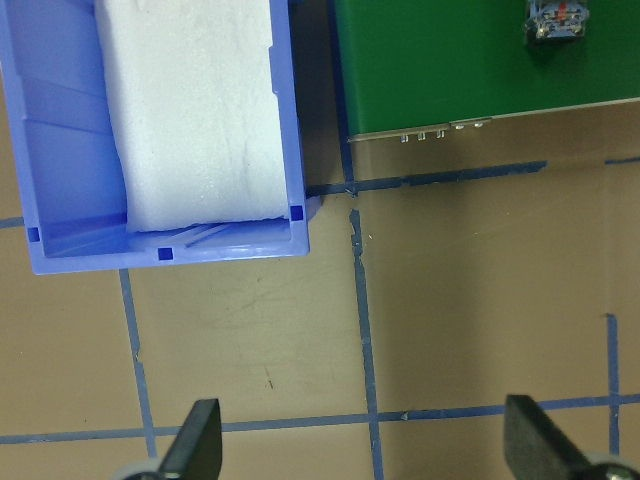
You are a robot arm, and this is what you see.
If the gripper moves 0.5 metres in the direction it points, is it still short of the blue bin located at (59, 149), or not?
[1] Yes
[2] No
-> [2] No
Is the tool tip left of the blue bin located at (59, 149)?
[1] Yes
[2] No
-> [2] No
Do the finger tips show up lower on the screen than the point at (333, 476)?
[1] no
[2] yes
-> [1] no
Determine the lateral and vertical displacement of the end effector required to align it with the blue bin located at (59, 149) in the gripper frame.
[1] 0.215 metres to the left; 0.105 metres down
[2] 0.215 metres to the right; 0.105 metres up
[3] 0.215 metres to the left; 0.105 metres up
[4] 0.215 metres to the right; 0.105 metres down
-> [3] 0.215 metres to the left; 0.105 metres up
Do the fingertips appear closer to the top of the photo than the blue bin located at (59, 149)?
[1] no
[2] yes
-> [1] no
